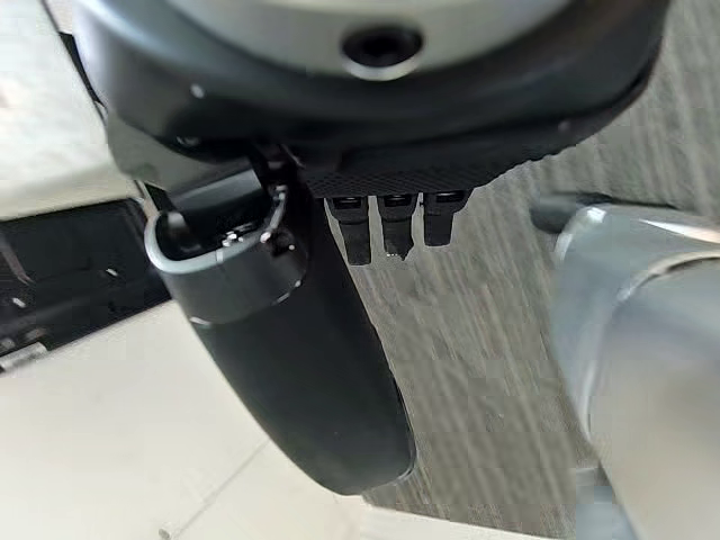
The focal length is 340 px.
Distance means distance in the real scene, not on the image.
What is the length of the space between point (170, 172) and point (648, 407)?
21.2cm

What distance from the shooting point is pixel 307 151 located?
0.062 meters

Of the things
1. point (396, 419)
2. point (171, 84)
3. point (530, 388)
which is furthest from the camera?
point (530, 388)

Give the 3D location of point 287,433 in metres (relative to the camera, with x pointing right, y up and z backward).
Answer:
(-0.019, -0.042, -0.094)

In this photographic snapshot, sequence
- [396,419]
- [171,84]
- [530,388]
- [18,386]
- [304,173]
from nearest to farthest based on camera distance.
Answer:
[171,84]
[304,173]
[396,419]
[18,386]
[530,388]

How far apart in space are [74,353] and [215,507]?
0.443m

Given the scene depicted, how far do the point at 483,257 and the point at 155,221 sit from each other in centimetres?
65.5

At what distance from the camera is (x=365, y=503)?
1.042 meters

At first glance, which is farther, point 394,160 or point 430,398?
point 430,398

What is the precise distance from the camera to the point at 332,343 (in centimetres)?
8.1

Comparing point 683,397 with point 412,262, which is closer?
point 683,397

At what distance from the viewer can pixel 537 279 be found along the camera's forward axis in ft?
2.050

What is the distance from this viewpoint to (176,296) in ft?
0.247

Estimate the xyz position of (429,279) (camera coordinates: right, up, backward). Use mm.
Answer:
(155, 3, -733)

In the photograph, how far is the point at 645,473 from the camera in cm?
15.6

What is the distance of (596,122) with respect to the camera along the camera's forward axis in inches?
2.61

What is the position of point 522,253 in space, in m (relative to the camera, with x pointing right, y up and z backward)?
(0.303, 0.050, -0.621)

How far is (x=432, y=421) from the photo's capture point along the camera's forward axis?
0.860 metres

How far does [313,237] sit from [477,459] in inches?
36.72

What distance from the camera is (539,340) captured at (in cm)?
66.3

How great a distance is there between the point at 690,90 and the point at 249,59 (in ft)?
2.159

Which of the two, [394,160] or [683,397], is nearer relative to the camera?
[394,160]

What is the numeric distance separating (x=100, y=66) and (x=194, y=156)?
0.017 metres
